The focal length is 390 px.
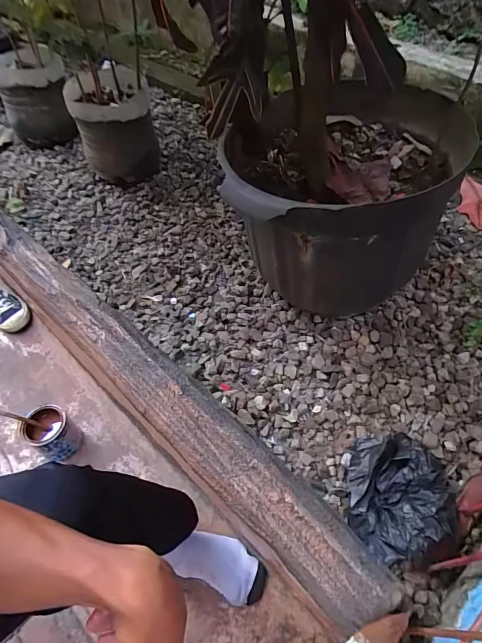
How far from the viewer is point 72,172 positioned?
136.8 cm

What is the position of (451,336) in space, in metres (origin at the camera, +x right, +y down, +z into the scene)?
(0.462, 0.032, 0.848)

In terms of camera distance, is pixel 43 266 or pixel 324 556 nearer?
pixel 324 556

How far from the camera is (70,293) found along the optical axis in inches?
33.49

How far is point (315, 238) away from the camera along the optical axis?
0.651 meters

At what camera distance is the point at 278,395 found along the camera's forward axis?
2.631ft

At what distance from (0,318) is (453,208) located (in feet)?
4.635

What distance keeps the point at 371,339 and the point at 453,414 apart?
0.215m

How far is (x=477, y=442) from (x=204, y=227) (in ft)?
2.893

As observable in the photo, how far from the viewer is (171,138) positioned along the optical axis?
1.430 m

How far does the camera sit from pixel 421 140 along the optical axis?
79.1cm

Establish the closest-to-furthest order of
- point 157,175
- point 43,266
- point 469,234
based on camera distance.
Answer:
point 43,266, point 469,234, point 157,175

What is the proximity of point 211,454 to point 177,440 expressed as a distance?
0.238 feet

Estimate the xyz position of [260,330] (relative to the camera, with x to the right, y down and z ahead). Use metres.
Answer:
(0.045, 0.020, 0.909)

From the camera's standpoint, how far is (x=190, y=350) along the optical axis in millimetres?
870

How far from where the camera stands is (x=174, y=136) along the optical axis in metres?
1.444

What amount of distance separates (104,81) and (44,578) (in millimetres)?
1309

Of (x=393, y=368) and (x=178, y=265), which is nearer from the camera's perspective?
(x=393, y=368)

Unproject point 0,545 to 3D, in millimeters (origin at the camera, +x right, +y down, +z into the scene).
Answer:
(-216, 202, 348)

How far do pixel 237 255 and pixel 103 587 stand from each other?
844mm

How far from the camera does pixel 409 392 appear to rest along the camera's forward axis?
78.6 centimetres

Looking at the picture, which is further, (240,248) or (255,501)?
(240,248)

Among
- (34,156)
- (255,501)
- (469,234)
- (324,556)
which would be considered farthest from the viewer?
(34,156)
